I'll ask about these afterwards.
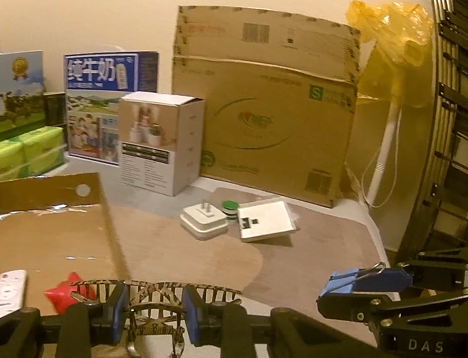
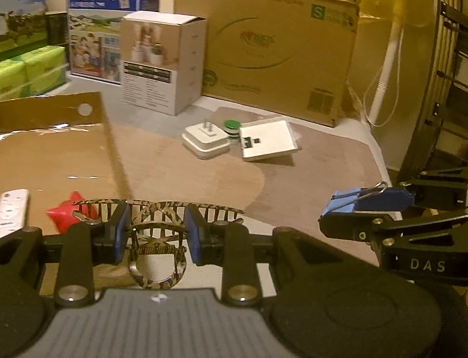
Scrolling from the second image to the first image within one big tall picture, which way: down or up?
up

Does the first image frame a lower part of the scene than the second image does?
no

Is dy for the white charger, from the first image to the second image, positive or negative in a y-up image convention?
positive

